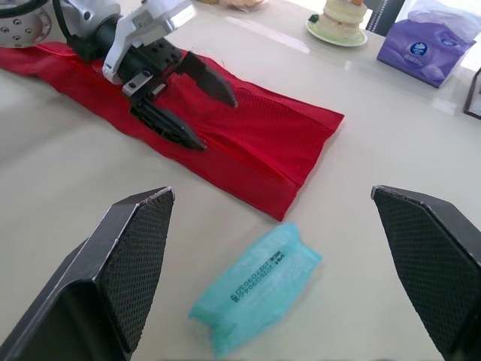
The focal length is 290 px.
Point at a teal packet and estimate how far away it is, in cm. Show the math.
Position in the image: (252, 295)
Endpoints: (210, 337), (303, 245)
Size in pixels = √((303 − 210)² + (337 − 245)²) = 131 px
True size ≈ 9.4 cm
Distance = focal length × true size / size in pixels = 290 × 9.4 / 131 = 20.8 cm
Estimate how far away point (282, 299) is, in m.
0.208
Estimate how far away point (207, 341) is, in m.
0.188
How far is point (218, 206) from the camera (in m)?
0.265
